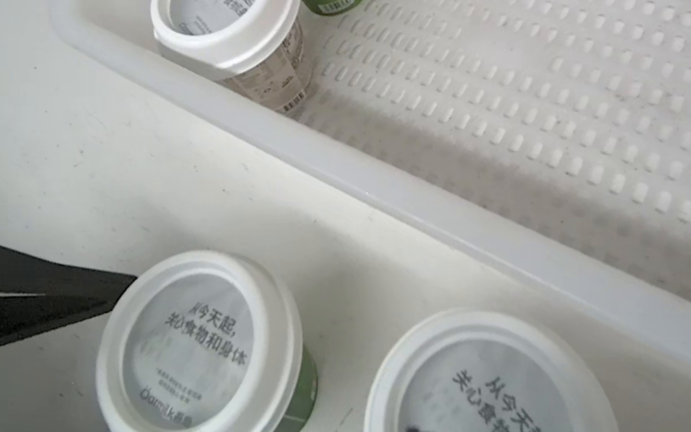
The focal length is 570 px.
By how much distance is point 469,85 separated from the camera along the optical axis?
0.301 m

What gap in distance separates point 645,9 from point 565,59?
51 mm

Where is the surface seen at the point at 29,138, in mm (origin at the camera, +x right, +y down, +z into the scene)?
(-212, -50, 376)

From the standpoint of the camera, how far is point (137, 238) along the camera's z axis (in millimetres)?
321

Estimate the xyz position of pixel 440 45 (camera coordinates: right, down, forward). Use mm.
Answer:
(54, -92, 317)

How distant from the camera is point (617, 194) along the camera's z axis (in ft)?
0.854

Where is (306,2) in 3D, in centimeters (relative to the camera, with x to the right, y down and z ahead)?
(-2.4, -12.4, 33.7)

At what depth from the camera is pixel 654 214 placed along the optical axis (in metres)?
0.253

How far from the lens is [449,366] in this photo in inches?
7.38

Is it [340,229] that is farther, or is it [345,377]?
[340,229]

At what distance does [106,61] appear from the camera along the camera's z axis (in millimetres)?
244

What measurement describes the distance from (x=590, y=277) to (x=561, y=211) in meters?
0.116

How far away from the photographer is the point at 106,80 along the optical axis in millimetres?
378

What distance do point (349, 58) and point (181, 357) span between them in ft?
0.631

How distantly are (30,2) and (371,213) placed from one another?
0.343 meters

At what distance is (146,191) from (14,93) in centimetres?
15.3

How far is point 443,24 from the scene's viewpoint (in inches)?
12.77

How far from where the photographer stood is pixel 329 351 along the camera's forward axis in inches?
10.58

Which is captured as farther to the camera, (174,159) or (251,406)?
(174,159)

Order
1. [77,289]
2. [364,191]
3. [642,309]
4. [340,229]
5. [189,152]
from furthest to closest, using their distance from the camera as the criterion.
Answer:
[189,152], [340,229], [77,289], [364,191], [642,309]

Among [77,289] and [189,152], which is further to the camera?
[189,152]

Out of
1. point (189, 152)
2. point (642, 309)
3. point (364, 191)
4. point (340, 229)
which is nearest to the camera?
point (642, 309)

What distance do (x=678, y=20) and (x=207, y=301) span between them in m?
0.264
